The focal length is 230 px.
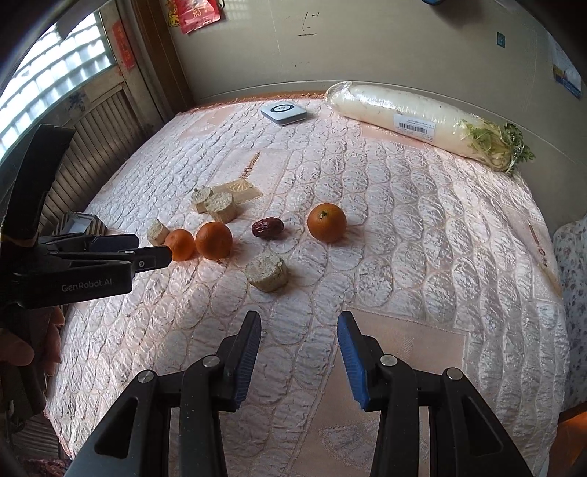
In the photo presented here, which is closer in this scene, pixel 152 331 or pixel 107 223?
pixel 152 331

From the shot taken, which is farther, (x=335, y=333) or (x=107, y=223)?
(x=107, y=223)

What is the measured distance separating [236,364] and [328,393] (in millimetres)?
86

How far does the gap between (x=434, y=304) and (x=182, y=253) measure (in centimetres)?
22.5

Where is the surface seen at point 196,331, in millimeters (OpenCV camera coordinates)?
(-82, 59, 168)

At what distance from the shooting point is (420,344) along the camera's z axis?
13.6cm

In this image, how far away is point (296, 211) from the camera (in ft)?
0.722

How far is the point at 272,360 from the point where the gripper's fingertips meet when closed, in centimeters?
4.4

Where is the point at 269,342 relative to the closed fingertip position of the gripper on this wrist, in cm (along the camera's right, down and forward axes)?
(-2.0, 2.3, 2.8)

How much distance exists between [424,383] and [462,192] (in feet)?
0.782

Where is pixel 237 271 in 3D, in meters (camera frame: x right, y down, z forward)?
(-0.051, 0.010, 0.195)

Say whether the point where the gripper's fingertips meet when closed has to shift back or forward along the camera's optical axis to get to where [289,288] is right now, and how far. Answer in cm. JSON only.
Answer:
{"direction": "forward", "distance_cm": 4.9}

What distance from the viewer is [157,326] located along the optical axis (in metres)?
0.175

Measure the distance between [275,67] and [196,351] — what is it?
0.751 m

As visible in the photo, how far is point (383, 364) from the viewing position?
0.074 meters

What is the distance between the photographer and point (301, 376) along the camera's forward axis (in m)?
0.141

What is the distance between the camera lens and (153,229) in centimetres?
22.5

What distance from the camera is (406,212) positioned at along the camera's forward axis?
20.2 cm

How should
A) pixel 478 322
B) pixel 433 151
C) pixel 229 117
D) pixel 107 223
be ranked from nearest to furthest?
pixel 478 322, pixel 433 151, pixel 107 223, pixel 229 117

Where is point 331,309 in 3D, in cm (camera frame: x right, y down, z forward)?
(2.7, 3.6, 16.3)

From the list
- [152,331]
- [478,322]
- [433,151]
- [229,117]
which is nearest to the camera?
[478,322]

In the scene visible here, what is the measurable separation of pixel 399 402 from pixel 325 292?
0.388 feet

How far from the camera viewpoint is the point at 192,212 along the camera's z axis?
25.0cm

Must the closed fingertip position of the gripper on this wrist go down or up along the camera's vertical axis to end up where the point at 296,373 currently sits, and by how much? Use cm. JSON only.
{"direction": "down", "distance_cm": 4.2}

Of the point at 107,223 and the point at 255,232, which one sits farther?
the point at 107,223

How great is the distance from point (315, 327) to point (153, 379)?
0.116 meters

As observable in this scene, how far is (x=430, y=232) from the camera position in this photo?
0.185 m
